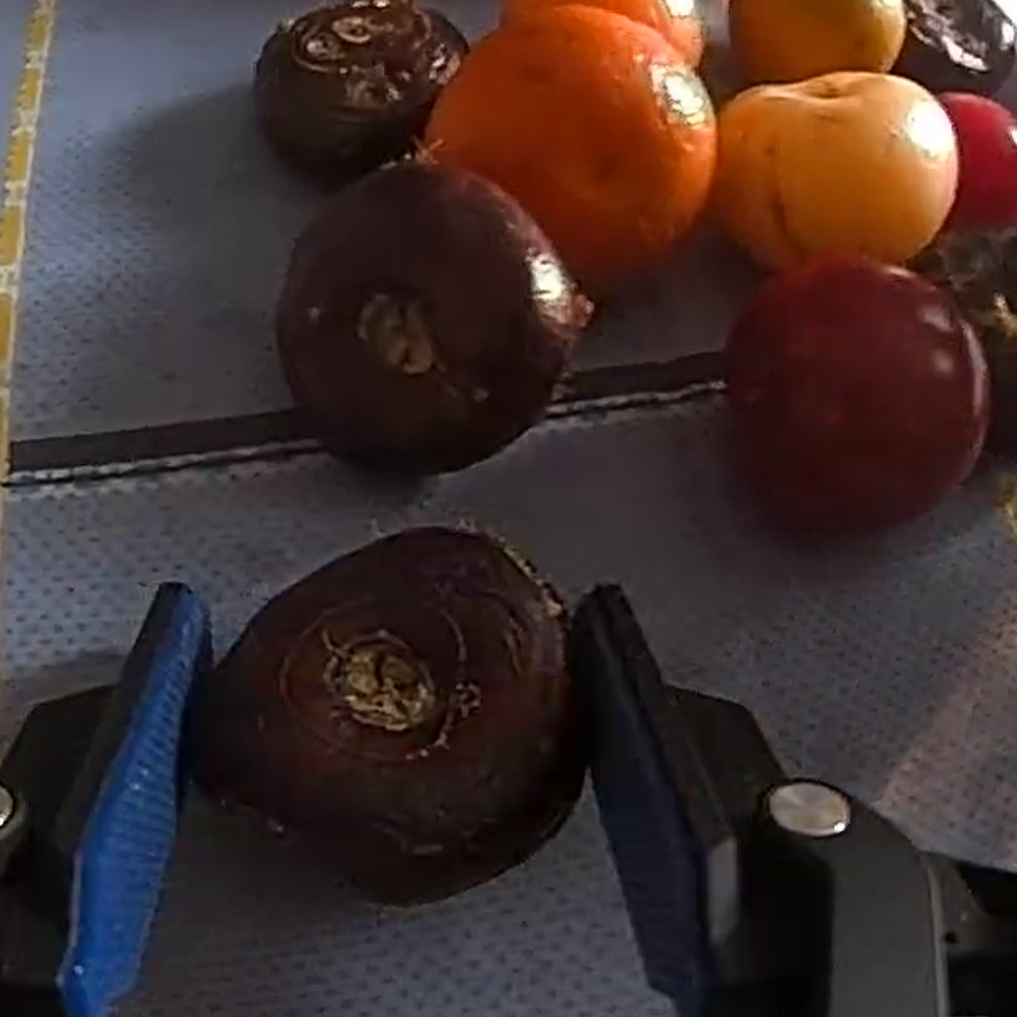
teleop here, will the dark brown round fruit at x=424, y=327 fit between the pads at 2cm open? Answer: no
